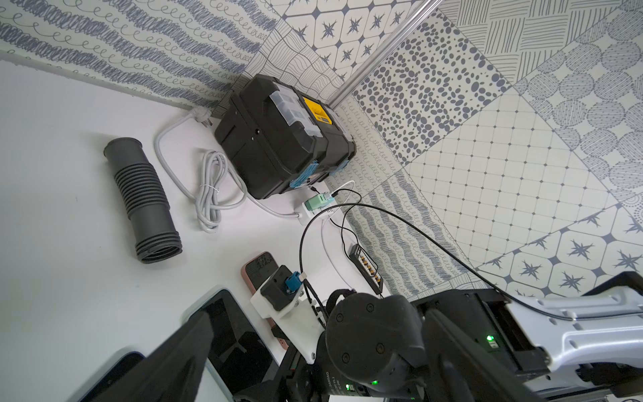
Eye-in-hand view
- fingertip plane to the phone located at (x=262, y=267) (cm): 23
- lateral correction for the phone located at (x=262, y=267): left
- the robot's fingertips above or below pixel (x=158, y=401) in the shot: above
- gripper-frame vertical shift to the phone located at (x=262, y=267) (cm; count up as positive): -19
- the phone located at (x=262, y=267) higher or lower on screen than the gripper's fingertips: higher
